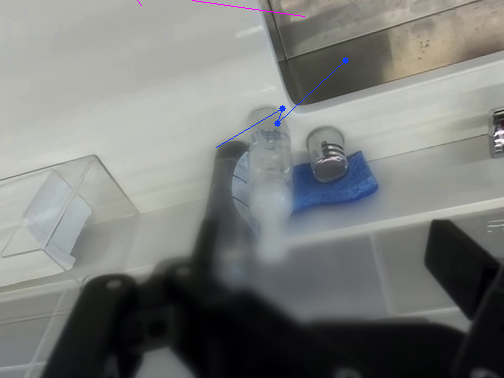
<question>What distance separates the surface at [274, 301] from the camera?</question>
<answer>16.1 inches.</answer>
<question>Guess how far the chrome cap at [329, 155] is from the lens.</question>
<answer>16.5 inches.</answer>
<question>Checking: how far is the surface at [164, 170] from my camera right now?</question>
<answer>19.9 inches.</answer>
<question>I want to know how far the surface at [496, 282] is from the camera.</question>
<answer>4.2 inches.</answer>
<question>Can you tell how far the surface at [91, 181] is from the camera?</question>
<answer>20.0 inches.</answer>
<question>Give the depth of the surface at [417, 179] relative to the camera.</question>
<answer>17.3 inches.</answer>
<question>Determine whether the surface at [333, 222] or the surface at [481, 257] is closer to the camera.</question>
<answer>The surface at [481, 257].</answer>
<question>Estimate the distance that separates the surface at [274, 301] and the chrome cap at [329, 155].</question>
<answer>6.6 inches.</answer>
